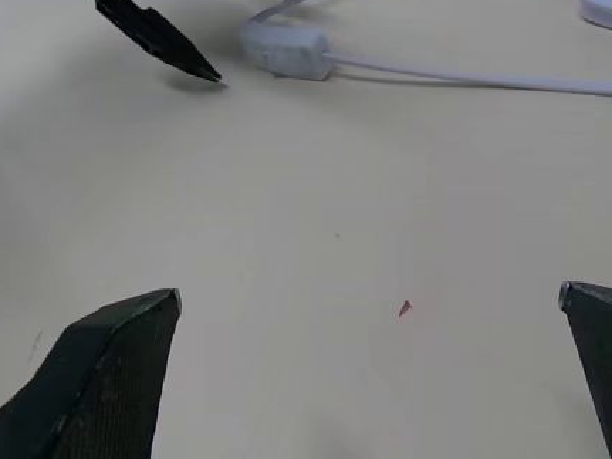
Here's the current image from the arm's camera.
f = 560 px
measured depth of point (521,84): 271 mm.
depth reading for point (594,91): 261 mm.
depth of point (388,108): 288 mm.
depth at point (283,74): 328 mm.
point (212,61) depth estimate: 360 mm.
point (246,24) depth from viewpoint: 342 mm.
